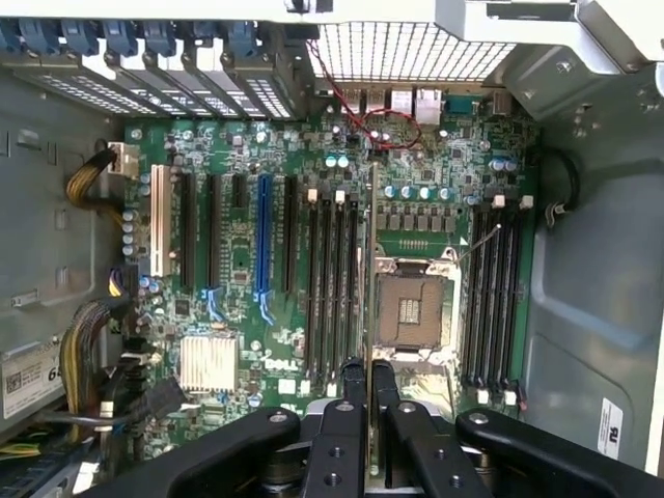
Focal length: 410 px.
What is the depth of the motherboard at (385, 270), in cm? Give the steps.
True size ≈ 30.8 cm
Edge pixels: (138, 289), (530, 259)
Size in pixels = √((530 - 138)² + (289 - 259)²) = 393 px
Depth = focal length · true size / size in pixels = 410 · 30.8 / 393 = 32.1 cm
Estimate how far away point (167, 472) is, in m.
0.08
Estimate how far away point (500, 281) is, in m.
0.31
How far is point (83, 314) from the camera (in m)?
0.25
